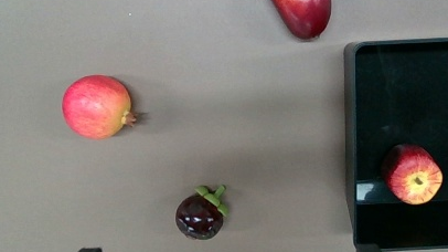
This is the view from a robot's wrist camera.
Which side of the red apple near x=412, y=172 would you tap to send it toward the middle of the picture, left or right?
Right.
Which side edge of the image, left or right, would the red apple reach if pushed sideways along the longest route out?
Left.
